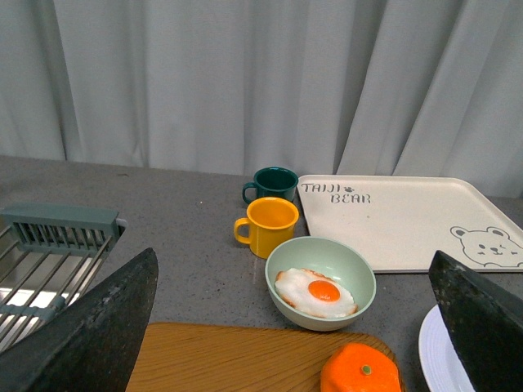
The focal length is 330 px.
L/R of the orange located at <358, 367> w.r.t. gripper	right
the orange located at <358, 367> z-depth (cm)	29
the orange located at <358, 367> vert. offset from the gripper axis, wrist cam (cm; use signs: + is down)	21
